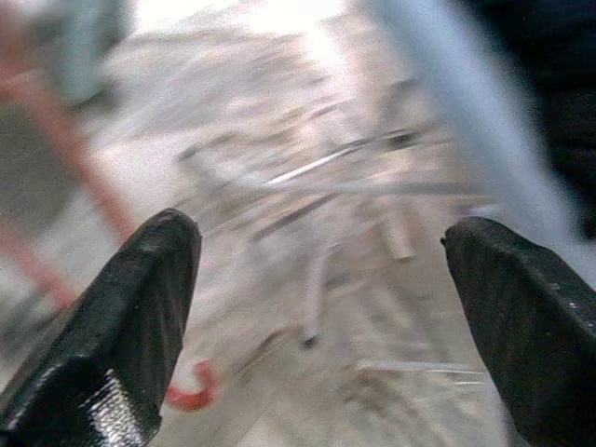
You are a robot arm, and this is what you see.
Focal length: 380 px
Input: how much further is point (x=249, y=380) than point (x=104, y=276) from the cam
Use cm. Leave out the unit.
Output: 83.7
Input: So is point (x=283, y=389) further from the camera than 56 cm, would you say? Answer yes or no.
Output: yes
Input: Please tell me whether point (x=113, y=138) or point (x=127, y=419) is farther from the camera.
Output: point (x=113, y=138)
